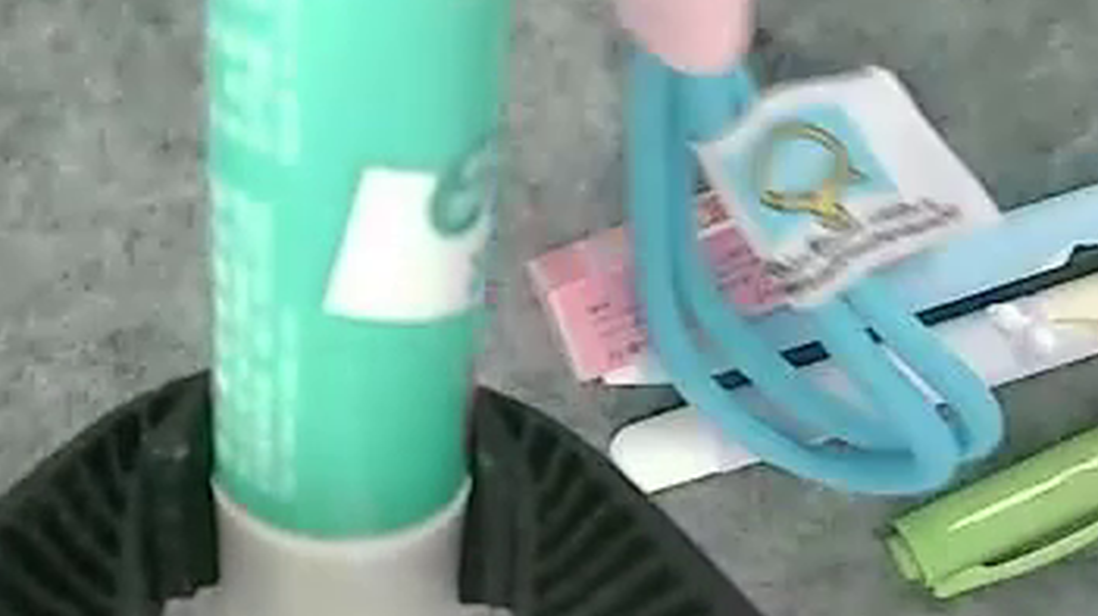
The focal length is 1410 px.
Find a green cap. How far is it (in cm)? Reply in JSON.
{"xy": [1055, 501], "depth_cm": 22.7}
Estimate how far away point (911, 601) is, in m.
0.24
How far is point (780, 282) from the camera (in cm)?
21.0
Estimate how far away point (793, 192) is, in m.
0.21
